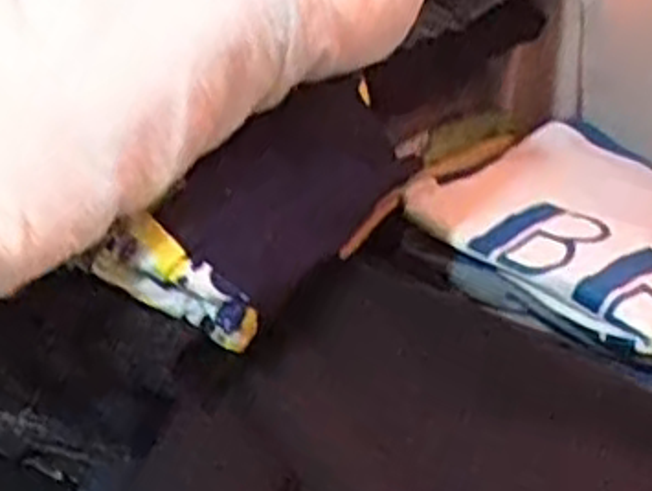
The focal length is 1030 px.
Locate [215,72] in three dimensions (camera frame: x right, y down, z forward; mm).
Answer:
(-60, -93, 567)

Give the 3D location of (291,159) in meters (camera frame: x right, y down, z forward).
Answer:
(-0.025, -0.061, 0.739)

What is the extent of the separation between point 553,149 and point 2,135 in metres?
0.464

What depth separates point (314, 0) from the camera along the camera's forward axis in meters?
0.581

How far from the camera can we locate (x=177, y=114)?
1.822ft

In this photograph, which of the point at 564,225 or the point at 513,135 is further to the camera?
the point at 513,135

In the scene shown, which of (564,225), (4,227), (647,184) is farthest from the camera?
(647,184)

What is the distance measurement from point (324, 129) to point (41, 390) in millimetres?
257

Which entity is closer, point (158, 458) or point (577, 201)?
point (158, 458)

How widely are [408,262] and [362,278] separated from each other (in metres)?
0.043

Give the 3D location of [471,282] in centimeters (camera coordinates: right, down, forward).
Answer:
(9.9, 2.6, 70.6)

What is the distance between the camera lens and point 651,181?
0.803m

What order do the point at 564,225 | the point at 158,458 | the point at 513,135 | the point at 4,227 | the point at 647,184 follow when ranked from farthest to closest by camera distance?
the point at 513,135 > the point at 647,184 > the point at 564,225 > the point at 158,458 > the point at 4,227

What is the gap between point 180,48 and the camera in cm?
54.8

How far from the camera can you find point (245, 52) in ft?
1.891

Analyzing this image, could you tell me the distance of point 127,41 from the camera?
545 millimetres

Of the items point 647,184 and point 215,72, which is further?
point 647,184

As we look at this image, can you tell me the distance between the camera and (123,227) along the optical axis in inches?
23.05

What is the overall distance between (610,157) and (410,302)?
25.7cm

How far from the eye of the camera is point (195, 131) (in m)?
0.573

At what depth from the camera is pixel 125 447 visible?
0.591 metres

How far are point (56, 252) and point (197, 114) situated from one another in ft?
0.352

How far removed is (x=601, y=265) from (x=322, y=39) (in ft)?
0.809
